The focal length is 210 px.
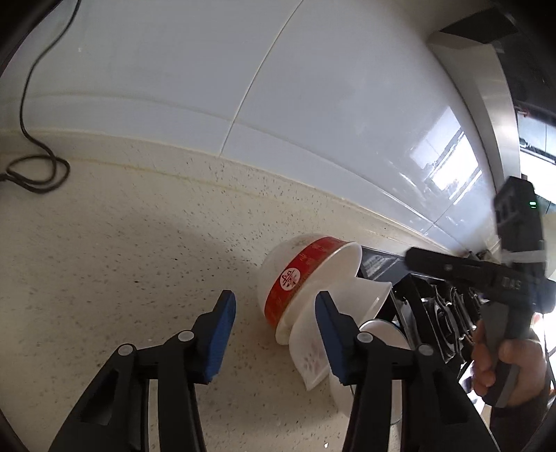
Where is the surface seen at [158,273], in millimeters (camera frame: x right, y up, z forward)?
(-106, -32, 174)

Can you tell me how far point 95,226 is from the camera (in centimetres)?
16.4

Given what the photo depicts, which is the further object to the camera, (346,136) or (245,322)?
(346,136)

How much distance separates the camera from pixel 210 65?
18.3 centimetres

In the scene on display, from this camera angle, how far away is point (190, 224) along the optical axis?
0.752 feet

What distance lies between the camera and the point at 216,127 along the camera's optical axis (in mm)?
247

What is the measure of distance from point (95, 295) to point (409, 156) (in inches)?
19.24

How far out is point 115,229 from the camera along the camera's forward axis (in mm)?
176

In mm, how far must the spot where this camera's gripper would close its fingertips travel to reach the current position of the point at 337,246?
52

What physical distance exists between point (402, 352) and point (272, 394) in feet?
0.42

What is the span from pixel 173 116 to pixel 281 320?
10.35 inches

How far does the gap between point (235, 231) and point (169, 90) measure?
0.20 m

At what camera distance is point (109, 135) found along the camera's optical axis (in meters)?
0.20

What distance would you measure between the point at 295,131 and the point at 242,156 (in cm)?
8.3

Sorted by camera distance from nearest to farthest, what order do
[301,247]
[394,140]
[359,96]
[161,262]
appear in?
1. [301,247]
2. [161,262]
3. [359,96]
4. [394,140]

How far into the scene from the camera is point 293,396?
0.491 feet

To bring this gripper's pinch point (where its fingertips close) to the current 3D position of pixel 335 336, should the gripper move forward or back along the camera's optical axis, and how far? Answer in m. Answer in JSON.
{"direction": "back", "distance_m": 0.052}

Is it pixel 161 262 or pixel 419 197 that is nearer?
pixel 161 262

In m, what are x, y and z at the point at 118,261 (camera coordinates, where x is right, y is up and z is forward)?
(-0.143, -0.022, 0.159)

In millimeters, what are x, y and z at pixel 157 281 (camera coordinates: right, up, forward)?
(-104, -39, 168)

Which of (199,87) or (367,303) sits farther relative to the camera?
(199,87)

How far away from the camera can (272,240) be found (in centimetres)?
27.3

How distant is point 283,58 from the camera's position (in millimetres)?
191

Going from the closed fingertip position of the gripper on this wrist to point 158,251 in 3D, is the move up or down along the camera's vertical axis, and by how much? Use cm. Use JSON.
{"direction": "up", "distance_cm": 2.2}

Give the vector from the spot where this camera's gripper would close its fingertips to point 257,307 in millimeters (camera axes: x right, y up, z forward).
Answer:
(-16, -32, 69)

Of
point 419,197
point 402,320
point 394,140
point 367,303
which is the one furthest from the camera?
point 419,197

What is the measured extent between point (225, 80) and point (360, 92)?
183mm
